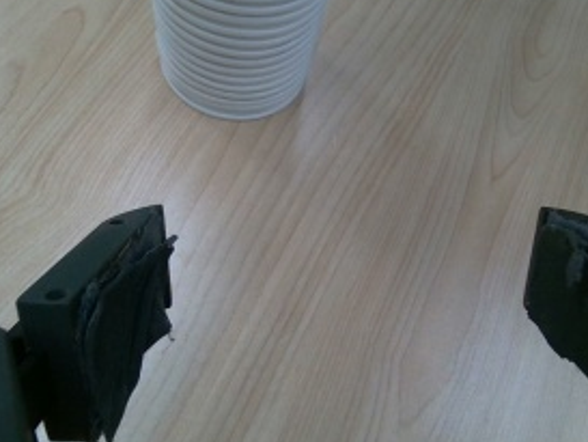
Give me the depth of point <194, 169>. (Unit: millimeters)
210 millimeters.

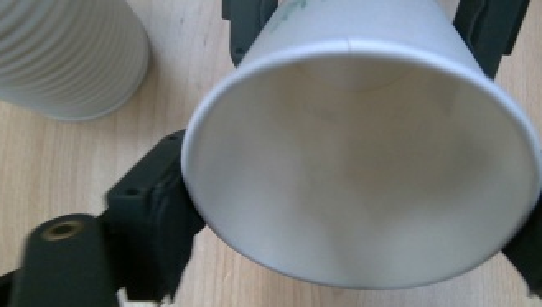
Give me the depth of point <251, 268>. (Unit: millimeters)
187 millimeters.

